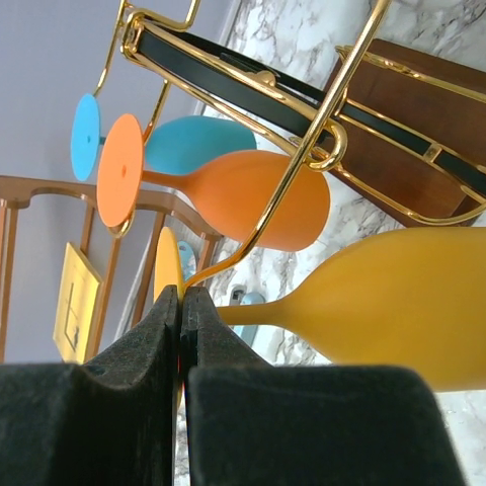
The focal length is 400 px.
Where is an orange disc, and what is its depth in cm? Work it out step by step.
Pixel: (124, 154)
Edges: (109, 227), (131, 115)
Apparent span = sqrt((131 - 109)^2 + (227 - 115)^2) = 114 px
Actual span: about 7.4 cm
Depth = focal length * actual span / apparent span = 400 * 7.4 / 114 = 26.0 cm
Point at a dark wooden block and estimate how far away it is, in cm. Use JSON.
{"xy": [463, 124], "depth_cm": 32.4}
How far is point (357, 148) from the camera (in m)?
0.407
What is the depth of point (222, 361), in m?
0.079
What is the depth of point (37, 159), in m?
0.633
